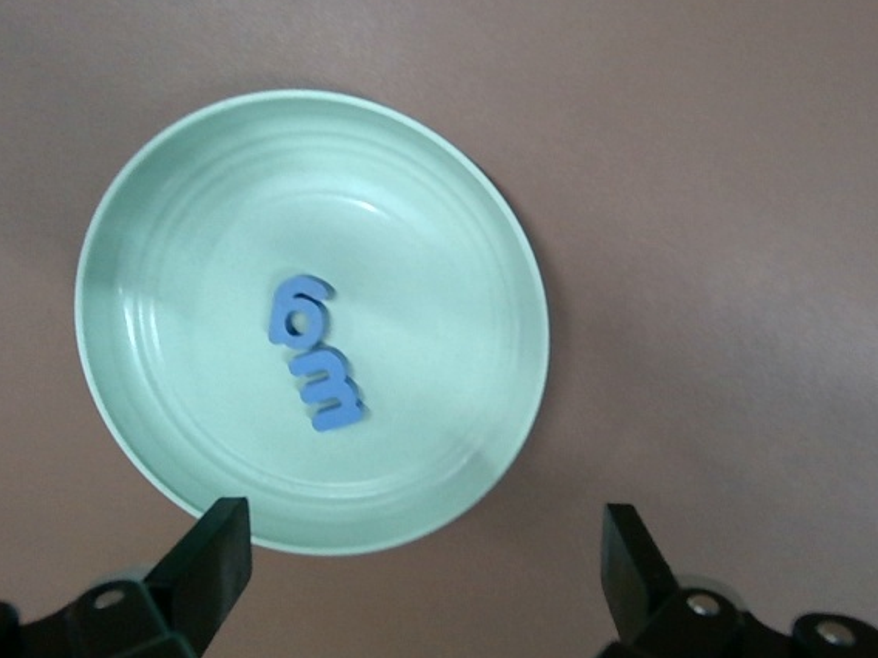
- fingertip centering move for the round pale mint-green plate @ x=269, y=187: Left by 7.4 cm, up by 10.5 cm.
- fingertip plane to the round pale mint-green plate: 10.2 cm.
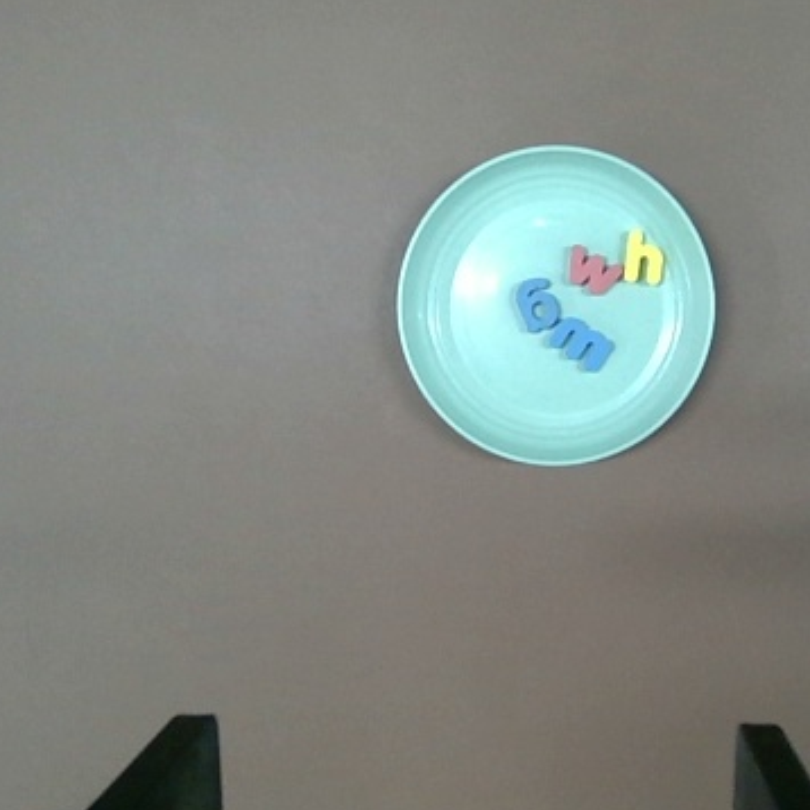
- fingertip centering move for the plate @ x=555, y=290: Right by 2.3 cm, up by 12.0 cm.
- fingertip plane to the plate @ x=555, y=290: 42.1 cm.
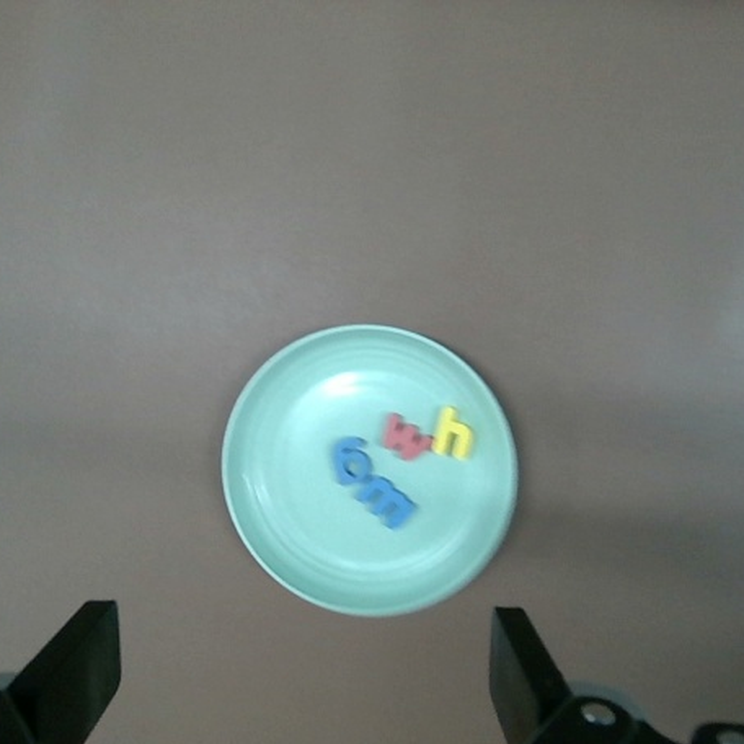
- fingertip plane to the round pale mint-green plate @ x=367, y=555: 28.5 cm.
